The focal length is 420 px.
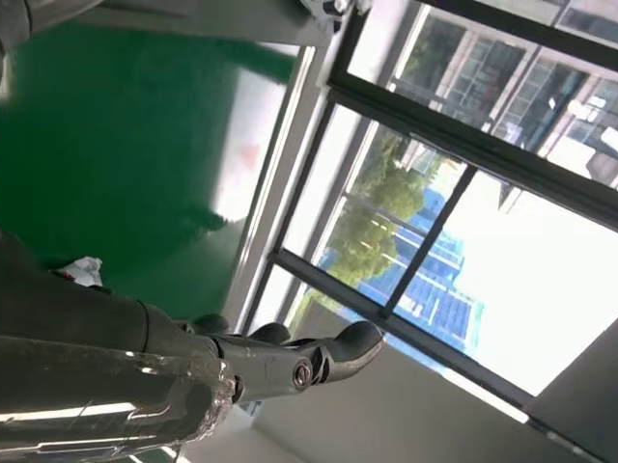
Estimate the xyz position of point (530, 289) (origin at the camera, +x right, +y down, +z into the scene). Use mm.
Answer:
(1252, 334, 2465)

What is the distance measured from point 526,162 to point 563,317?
3.034ft

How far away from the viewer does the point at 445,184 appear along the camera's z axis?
2.436 metres

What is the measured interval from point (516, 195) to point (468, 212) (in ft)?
0.824

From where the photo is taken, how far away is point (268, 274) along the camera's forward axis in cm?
304.2

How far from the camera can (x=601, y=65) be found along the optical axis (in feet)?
6.655

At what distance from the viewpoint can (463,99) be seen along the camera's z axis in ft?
7.436

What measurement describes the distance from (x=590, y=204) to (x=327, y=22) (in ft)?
7.111

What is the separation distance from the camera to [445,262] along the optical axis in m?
2.588

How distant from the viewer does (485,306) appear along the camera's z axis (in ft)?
8.484

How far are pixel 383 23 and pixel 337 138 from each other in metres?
0.662

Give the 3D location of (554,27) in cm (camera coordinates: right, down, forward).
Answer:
(114.0, -95.3, 204.2)

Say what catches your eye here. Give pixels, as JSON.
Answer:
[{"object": "green belt", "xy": [124, 145]}]

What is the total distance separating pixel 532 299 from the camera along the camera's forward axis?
8.131 ft

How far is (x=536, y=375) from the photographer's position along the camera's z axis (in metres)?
2.630
